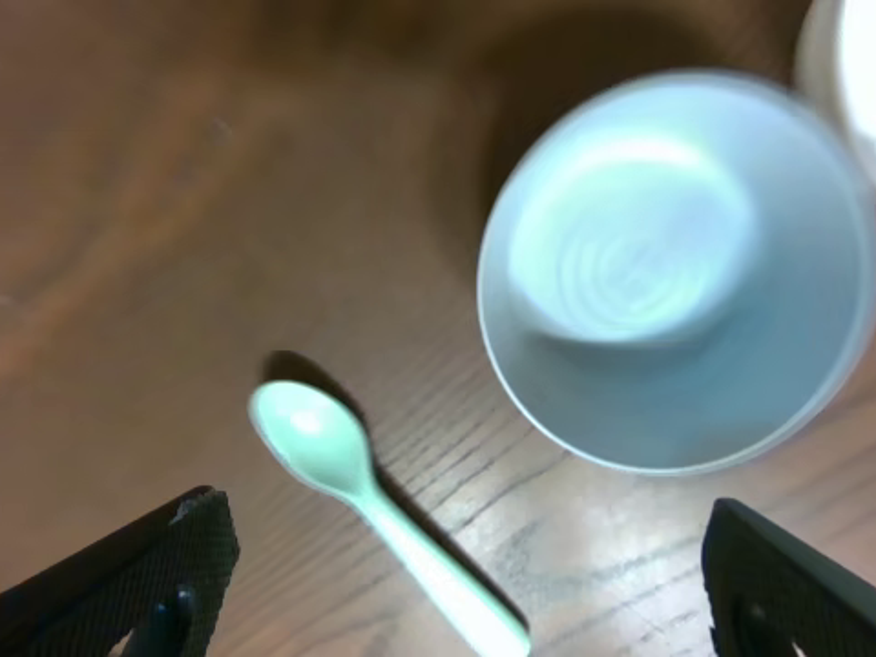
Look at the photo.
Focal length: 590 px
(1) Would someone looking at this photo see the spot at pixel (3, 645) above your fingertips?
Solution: no
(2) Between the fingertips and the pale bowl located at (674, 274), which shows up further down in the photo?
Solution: the fingertips
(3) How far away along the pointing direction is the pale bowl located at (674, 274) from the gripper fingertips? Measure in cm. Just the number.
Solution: 13.6
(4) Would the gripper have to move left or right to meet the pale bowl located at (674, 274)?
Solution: right
